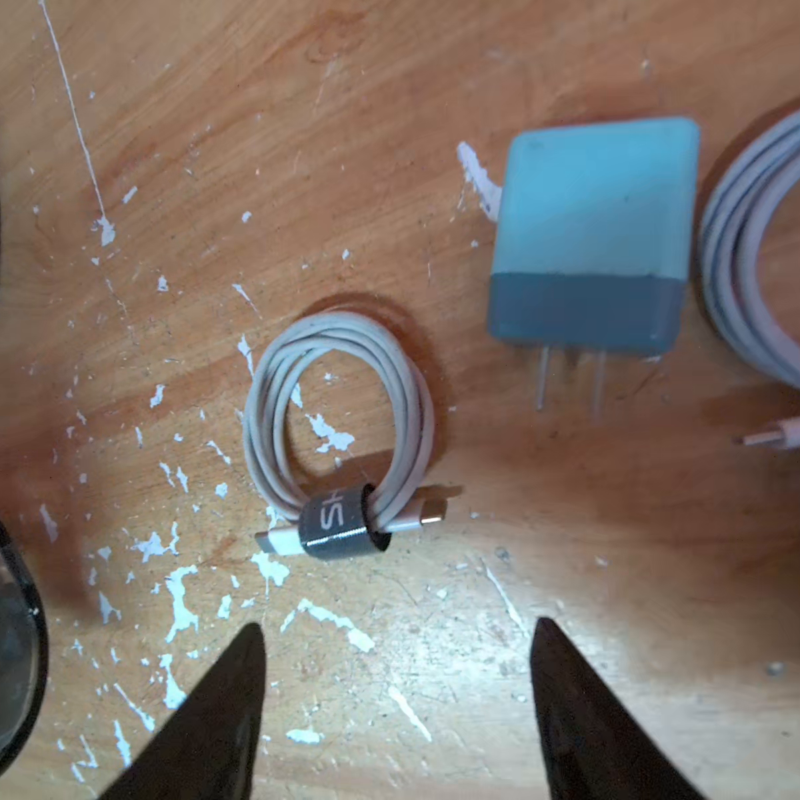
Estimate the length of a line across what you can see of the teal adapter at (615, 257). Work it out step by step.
Real size ≈ 4.1 cm
Edges: (495, 247), (688, 264)
Size in the image = √((688 - 495)² + (264 - 247)²) = 194 px
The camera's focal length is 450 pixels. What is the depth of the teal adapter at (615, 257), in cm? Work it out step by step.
Depth = focal length · real size / size in the image = 450 · 4.1 / 194 = 9.5 cm
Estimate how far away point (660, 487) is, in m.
0.12
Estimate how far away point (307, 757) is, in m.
0.17
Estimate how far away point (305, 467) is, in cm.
16.3
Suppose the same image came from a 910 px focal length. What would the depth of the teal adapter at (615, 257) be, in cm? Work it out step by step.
Depth = focal length · real size / size in the image = 910 · 4.1 / 194 = 19.2 cm
